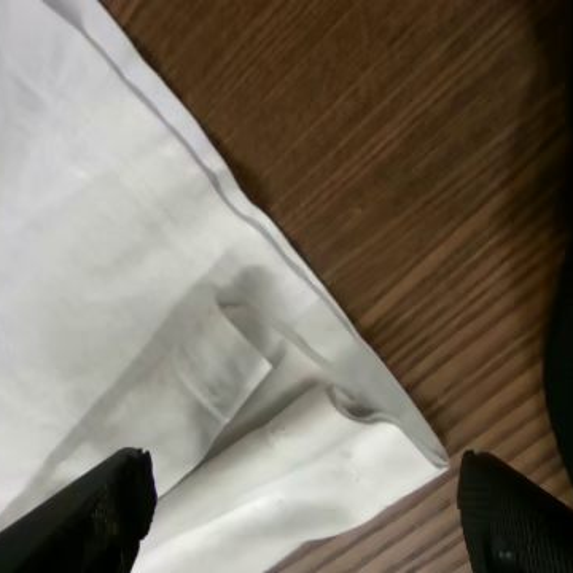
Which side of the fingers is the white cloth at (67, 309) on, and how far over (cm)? 9cm left
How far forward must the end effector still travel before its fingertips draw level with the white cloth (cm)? ~10cm
